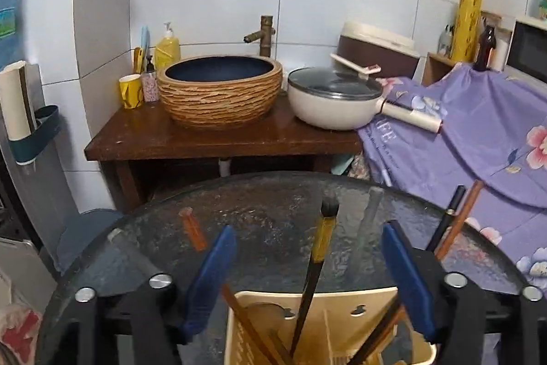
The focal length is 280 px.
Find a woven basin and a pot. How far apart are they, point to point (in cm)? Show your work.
Woven basin: at (204, 92), depth ≈ 64.2 cm
Pot: at (326, 98), depth ≈ 71.0 cm
Offset in the image plane ≈ 30.0 cm
Depth offset = 71.0 − 64.2 = 6.8 cm
Straight-line distance = √(offset in the image plane² + depth offset²) = √(30.0² + 6.8²) = 30.8 cm
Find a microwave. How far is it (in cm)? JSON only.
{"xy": [538, 41], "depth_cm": 67.0}
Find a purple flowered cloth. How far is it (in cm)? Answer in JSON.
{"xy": [535, 177], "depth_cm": 59.1}
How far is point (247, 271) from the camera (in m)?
0.377
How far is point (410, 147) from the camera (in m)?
0.764
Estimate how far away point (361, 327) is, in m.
0.220
